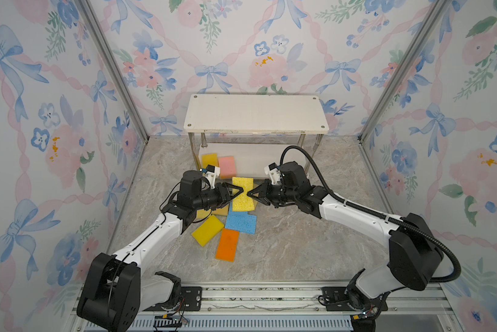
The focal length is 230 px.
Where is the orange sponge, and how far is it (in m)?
(227, 250), 0.855 m
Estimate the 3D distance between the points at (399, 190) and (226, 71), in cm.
91.2
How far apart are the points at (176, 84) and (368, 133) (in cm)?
100.9
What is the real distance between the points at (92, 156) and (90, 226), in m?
0.253
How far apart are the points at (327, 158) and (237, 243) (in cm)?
62.3
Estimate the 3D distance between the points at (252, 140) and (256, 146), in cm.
13.1
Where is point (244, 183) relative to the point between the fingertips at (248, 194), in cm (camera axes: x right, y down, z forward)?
-1.5, -3.6, 1.1
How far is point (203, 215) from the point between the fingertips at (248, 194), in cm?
17.7
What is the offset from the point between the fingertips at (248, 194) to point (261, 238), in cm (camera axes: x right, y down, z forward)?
5.2, 18.4, 7.8
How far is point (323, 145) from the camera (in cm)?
120.2
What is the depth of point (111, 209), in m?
0.952
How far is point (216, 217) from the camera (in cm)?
92.5
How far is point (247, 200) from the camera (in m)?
0.793
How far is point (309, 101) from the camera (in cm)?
87.5
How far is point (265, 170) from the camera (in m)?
0.806
